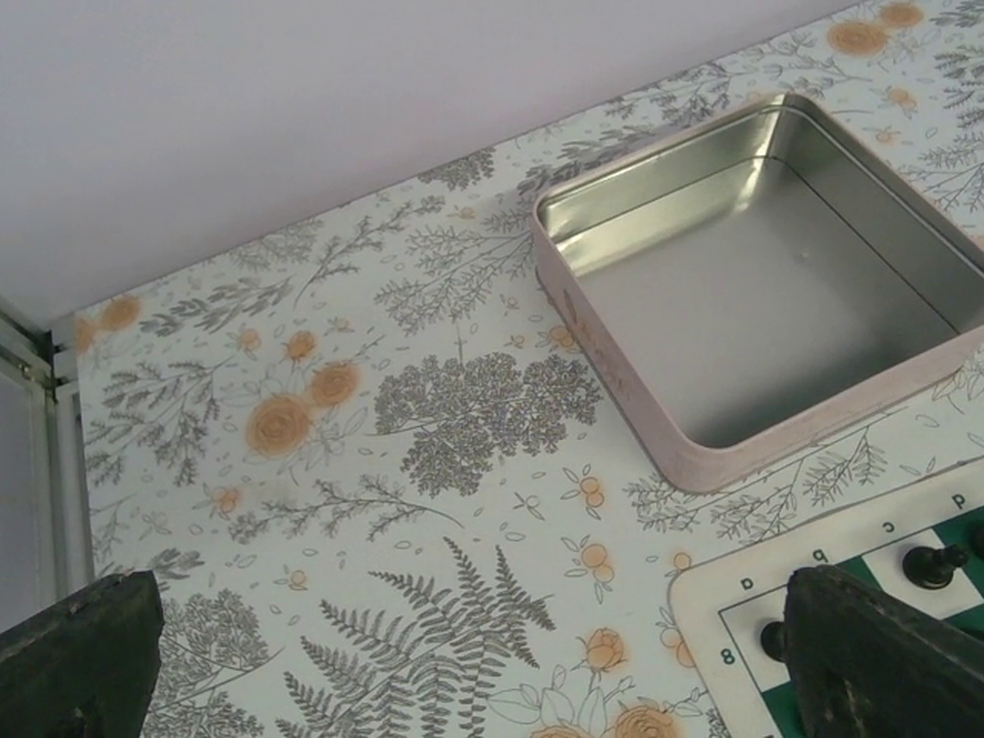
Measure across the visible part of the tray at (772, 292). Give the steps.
True size ≈ 19.1 cm
Edge pixels: (593, 359), (921, 198)
Size in pixels = √((921 − 593)² + (359 − 198)²) = 365 px
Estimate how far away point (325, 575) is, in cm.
35.1
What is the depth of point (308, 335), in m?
0.428
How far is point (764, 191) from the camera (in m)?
0.429
